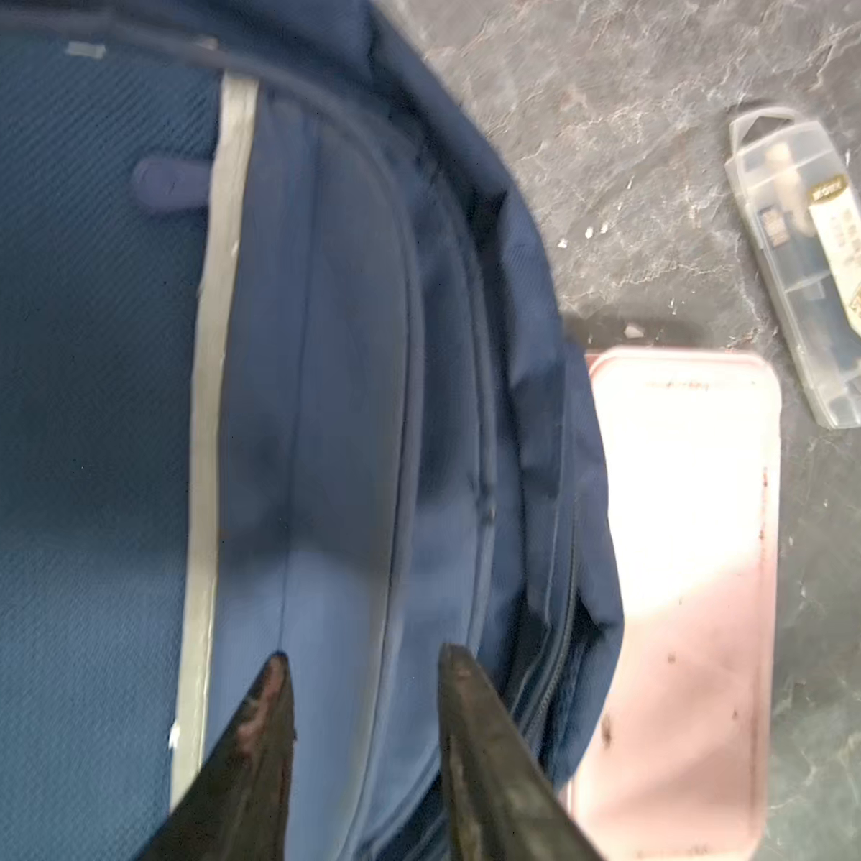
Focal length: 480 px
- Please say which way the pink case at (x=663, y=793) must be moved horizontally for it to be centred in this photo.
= left
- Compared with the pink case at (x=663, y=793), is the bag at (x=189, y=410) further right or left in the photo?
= left
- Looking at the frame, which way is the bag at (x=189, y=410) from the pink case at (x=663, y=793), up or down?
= up
